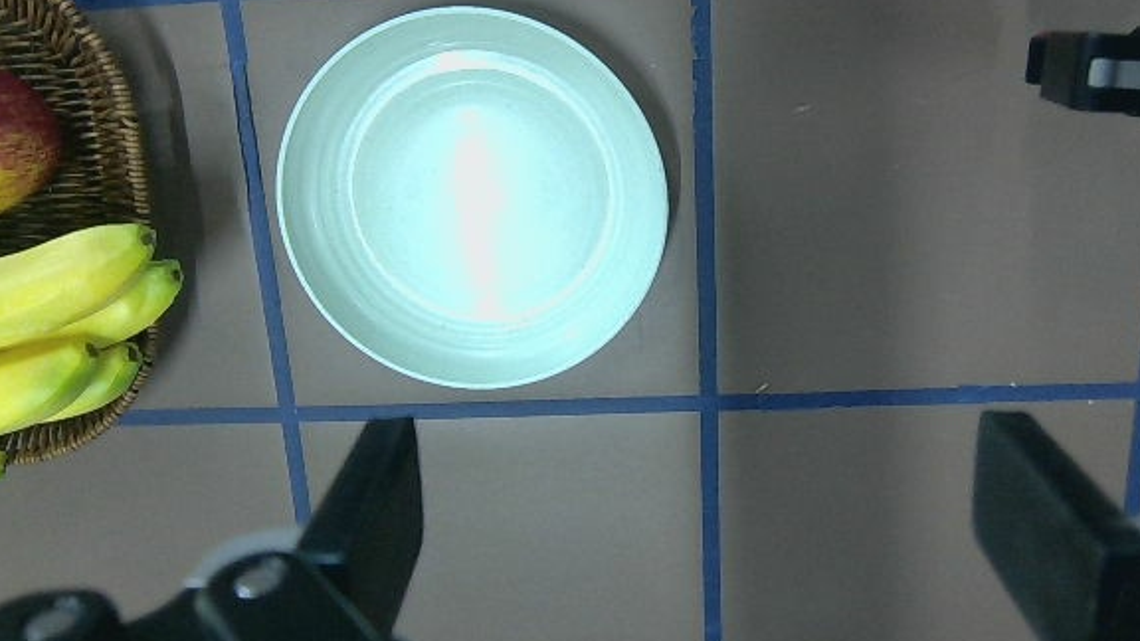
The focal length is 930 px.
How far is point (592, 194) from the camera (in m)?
0.48
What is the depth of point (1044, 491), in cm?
12.0
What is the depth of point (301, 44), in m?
0.47
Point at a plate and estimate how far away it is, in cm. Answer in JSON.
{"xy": [475, 181], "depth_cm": 47.9}
